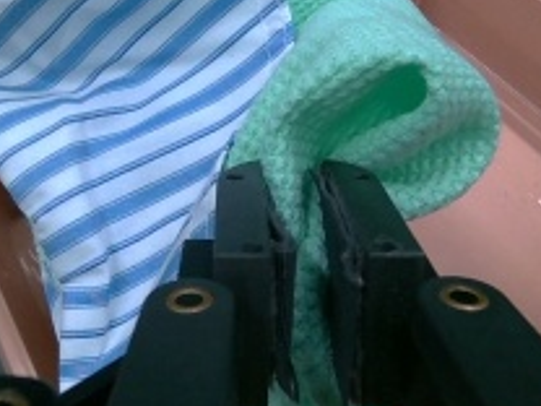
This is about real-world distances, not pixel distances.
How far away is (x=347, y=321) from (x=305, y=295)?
0.038 feet

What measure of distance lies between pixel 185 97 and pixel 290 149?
3.2 centimetres

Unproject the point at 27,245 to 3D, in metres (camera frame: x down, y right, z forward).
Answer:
(0.018, -0.101, 0.231)

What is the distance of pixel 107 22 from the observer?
115 mm

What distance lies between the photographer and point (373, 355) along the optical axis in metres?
0.07

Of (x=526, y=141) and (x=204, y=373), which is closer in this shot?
(x=204, y=373)

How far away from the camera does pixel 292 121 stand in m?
0.09

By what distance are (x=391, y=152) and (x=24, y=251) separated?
18.2cm

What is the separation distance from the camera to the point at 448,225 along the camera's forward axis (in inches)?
9.92

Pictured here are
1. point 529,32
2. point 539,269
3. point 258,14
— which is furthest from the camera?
point 529,32

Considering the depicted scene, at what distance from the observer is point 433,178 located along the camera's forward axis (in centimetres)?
9.9

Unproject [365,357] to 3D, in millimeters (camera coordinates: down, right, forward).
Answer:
(19, 12, 73)

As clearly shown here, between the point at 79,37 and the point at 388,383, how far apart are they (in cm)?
9.0

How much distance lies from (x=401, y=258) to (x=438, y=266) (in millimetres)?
181

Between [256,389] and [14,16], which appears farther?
[14,16]

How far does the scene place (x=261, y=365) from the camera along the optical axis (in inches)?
2.86

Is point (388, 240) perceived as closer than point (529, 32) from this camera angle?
Yes

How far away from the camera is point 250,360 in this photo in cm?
7.2

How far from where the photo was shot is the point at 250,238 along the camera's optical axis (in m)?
0.07

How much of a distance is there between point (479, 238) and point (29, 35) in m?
0.20

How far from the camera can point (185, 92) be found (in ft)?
0.37

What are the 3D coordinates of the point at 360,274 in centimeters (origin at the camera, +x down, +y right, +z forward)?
(0.9, 1.1, 7.1)

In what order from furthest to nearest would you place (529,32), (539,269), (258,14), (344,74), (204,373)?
(529,32)
(539,269)
(258,14)
(344,74)
(204,373)
